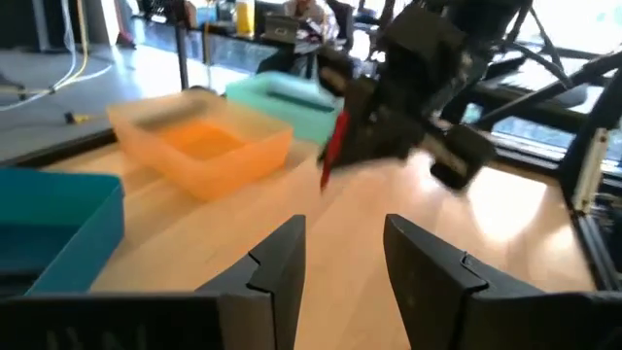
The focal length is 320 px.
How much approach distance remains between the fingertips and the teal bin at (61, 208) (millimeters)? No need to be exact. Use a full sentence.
The forward offset of the teal bin at (61, 208) from the gripper's fingertips along the gripper's axis is 220 mm.
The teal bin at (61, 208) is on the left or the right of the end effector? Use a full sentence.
To grasp the teal bin at (61, 208), the jaws have to slide left.
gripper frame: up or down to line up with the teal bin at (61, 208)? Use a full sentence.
In the end effector's frame, the vertical direction toward the teal bin at (61, 208) is down.
